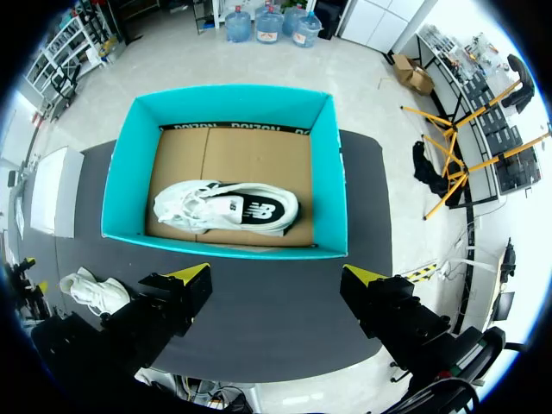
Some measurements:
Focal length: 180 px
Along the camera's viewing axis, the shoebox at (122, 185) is 25.4 cm out.
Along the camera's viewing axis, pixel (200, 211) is 29.5 cm out.
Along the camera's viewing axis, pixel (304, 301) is 37.0 cm out.
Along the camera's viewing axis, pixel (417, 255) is 125.5 cm out.
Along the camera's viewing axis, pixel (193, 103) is 30.4 cm out.
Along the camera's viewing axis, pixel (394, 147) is 140.3 cm out.
